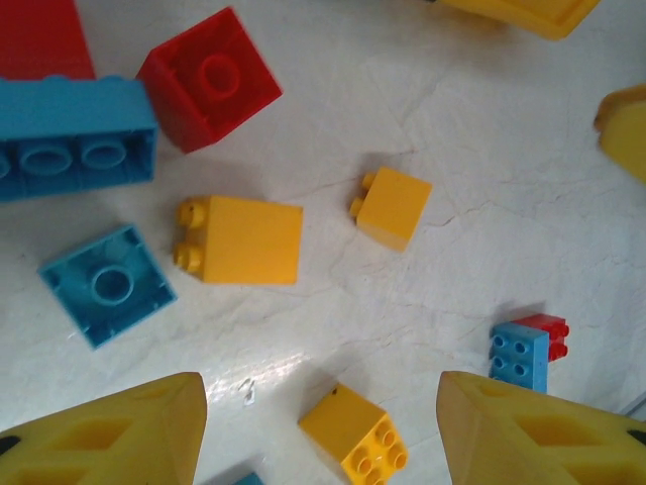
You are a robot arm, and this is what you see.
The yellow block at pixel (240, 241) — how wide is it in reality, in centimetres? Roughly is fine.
about 3 cm
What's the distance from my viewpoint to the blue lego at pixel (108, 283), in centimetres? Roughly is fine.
about 14 cm
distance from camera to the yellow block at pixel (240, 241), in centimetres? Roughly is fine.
about 15 cm
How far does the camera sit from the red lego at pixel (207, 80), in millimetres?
about 128 mm
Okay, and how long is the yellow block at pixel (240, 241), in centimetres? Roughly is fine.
about 4 cm
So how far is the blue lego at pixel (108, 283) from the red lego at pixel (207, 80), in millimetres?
about 76 mm
